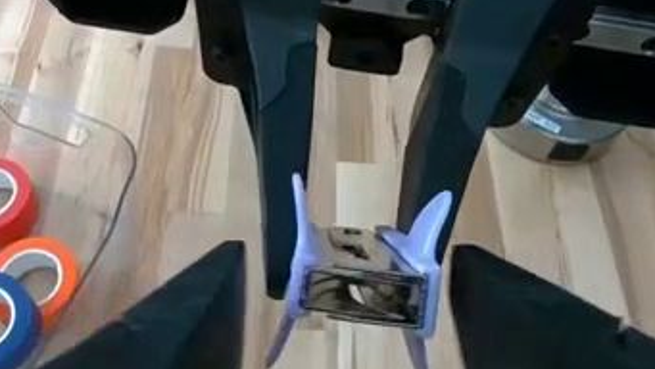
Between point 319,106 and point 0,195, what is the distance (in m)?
0.271

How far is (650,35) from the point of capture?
16.0 cm

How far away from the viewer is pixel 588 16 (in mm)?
141

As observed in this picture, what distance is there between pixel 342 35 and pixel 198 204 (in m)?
0.327

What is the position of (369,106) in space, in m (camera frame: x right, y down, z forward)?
(0.037, -0.070, 0.559)

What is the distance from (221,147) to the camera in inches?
20.29

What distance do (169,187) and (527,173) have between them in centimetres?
29.9

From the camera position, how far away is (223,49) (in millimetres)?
161

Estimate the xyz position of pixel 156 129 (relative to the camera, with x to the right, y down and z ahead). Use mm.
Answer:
(-144, -46, 516)

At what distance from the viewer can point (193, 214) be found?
47.9 cm

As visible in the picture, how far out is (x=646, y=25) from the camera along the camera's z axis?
0.520 feet

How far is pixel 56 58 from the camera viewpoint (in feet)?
1.780

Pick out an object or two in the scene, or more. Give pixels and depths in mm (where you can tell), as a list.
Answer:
- clear bin (91, 139)
- purple stapler remover (352, 275): 98 mm

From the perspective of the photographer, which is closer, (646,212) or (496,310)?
(496,310)

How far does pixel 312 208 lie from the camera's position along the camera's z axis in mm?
496

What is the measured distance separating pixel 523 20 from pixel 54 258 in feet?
1.219

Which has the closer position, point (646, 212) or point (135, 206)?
point (135, 206)
